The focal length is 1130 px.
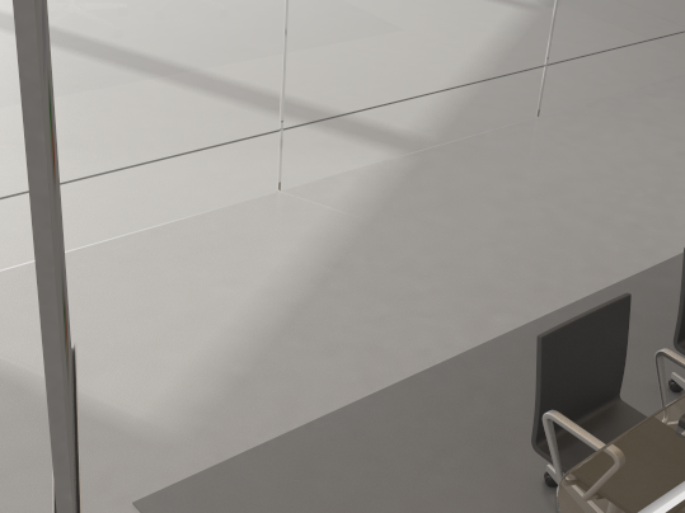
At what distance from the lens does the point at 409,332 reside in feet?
15.1

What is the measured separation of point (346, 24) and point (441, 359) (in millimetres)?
1814

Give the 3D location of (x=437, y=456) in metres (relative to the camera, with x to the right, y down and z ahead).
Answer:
(0.33, 0.70, 3.94)

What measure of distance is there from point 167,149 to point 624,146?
2728 mm

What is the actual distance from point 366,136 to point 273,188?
1.94 ft

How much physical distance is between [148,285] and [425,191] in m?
1.60

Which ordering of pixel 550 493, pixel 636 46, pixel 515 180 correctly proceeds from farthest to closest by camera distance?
1. pixel 636 46
2. pixel 515 180
3. pixel 550 493

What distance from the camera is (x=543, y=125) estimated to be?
656cm

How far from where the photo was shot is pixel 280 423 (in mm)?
4060

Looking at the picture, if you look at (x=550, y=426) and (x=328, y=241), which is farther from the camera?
(x=328, y=241)

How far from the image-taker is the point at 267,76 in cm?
523

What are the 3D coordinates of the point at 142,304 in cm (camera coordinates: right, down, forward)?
(-80, 19, 467)

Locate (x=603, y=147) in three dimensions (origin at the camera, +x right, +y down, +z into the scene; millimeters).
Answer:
(1487, -622, 6337)

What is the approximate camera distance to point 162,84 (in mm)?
4892

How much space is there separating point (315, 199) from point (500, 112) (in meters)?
1.45

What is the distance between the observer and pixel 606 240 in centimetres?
539

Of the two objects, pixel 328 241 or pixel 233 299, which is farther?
pixel 328 241

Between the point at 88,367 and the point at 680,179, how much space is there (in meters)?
3.41

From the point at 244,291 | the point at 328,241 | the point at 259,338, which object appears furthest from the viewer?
the point at 328,241

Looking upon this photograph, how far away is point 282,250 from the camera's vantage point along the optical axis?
5106mm

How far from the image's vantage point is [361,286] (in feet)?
16.0

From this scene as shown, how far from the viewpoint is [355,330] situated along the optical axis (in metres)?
4.59

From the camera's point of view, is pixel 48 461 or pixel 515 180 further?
pixel 515 180
